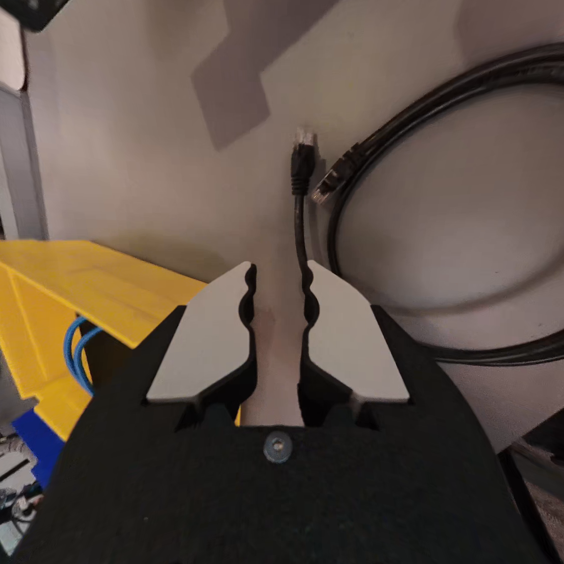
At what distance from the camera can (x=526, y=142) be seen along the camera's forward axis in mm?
111

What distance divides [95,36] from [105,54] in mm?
19

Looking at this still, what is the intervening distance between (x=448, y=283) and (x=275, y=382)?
17.1 centimetres

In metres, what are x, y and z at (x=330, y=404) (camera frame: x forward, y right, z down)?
(0.071, 0.014, 0.037)

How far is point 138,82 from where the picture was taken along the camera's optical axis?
208 millimetres

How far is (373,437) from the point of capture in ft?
0.165

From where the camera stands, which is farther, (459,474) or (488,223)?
(488,223)

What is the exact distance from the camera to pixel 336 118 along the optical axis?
14.4 centimetres

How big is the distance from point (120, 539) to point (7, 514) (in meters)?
1.344

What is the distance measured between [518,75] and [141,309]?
0.774 ft

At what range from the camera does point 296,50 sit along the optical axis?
0.144m

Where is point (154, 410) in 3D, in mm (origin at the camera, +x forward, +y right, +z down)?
(59, -32, 32)

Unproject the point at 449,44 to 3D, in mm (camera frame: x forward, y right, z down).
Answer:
(113, 80, -114)

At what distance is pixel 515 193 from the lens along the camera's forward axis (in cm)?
11.7

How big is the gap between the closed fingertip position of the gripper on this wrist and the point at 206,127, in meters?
0.136

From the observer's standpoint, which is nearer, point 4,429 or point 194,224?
point 194,224

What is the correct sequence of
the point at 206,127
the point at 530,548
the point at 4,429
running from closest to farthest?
the point at 530,548
the point at 206,127
the point at 4,429

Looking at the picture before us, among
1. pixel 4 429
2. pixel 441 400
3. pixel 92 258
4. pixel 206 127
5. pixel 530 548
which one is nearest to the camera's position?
pixel 530 548

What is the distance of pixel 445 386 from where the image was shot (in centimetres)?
6.5

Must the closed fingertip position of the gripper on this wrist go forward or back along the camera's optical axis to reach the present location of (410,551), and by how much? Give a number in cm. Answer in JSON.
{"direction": "back", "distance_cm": 10.6}

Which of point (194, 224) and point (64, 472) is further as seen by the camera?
point (194, 224)

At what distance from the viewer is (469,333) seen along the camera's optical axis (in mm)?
143

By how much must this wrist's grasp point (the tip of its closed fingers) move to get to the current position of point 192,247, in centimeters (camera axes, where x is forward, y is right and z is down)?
(9.1, -8.7, -2.5)

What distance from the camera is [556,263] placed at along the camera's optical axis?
0.117 m

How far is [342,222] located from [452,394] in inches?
4.72

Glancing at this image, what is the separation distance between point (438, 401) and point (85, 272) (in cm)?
26.2

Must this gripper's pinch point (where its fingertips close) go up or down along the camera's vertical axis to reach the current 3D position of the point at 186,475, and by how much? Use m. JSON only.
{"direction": "down", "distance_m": 0.046}
